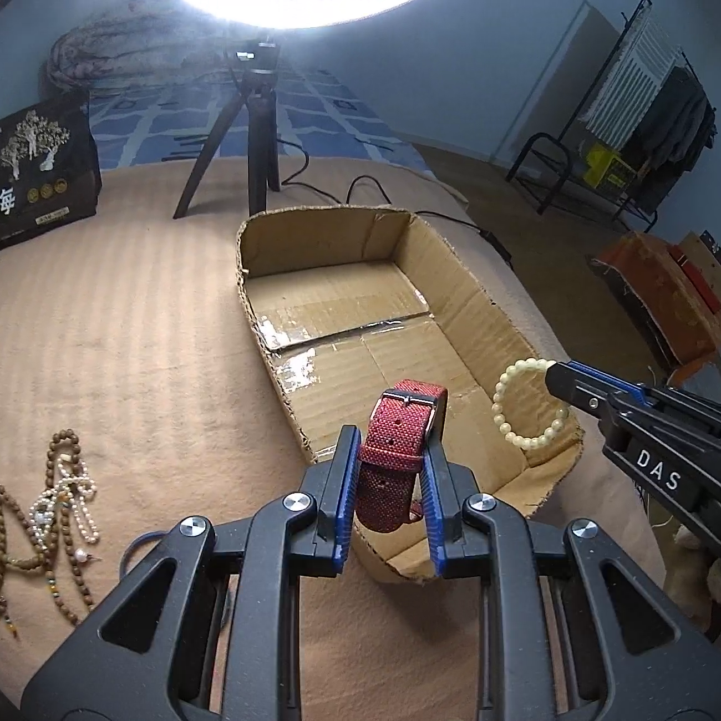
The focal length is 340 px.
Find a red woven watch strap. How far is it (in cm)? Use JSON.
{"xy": [394, 444], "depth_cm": 10.6}
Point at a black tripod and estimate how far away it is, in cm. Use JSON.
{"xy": [258, 148], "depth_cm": 24.4}
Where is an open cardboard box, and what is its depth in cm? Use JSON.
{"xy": [475, 300], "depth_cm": 27.4}
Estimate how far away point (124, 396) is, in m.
0.182
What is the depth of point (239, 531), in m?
0.072
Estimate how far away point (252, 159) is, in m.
0.249
